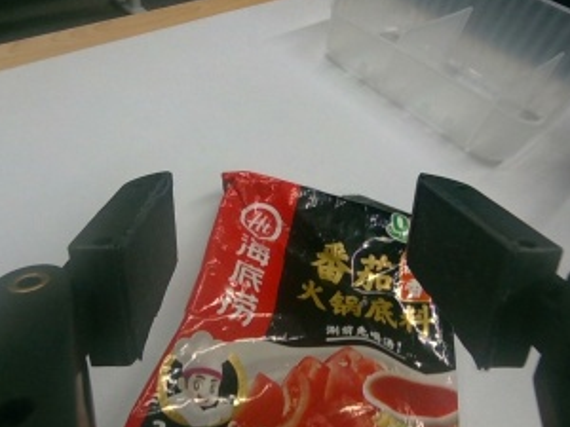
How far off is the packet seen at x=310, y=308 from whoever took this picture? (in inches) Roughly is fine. ~9 in
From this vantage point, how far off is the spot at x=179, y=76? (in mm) ~376 mm
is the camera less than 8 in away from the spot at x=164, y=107 no
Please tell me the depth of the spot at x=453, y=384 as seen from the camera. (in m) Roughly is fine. ~0.21 m
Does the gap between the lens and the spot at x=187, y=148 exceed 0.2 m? yes
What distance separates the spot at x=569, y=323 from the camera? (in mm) ~65 mm
